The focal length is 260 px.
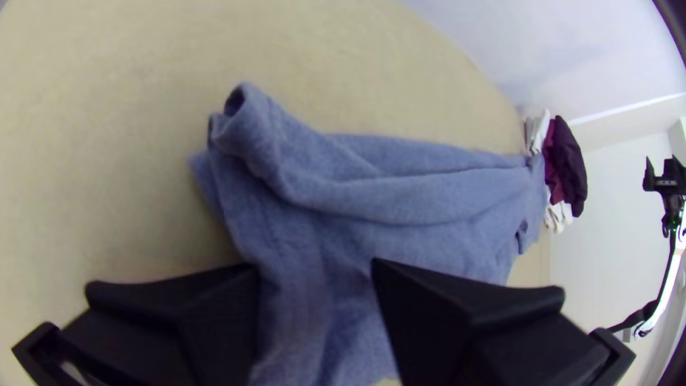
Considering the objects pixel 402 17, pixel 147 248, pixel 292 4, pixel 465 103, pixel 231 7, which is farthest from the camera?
pixel 465 103

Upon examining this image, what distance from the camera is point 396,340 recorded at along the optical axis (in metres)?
0.080

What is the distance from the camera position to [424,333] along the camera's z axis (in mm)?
61

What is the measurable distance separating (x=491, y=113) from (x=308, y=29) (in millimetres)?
340

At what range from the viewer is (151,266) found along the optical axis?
7.9 cm

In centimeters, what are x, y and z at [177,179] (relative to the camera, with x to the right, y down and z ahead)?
(-6.9, -0.6, 9.1)

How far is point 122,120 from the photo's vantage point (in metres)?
0.077

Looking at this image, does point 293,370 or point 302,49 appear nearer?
point 293,370

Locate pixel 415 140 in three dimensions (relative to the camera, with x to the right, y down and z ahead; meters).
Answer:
(0.054, -0.038, 0.181)

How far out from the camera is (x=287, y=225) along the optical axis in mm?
105

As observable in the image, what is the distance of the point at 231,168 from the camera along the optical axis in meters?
0.096

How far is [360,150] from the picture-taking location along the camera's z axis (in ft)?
0.472

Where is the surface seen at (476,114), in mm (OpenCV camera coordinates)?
(184, -106, 304)

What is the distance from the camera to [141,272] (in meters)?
0.075

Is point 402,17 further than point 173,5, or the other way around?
point 402,17

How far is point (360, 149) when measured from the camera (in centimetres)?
14.4

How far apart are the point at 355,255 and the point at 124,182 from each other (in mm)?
113

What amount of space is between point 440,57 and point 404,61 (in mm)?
98

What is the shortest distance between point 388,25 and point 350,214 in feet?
0.669

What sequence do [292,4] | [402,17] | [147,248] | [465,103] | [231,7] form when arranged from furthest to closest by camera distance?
[465,103], [402,17], [292,4], [231,7], [147,248]

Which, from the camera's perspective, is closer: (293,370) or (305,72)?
(293,370)
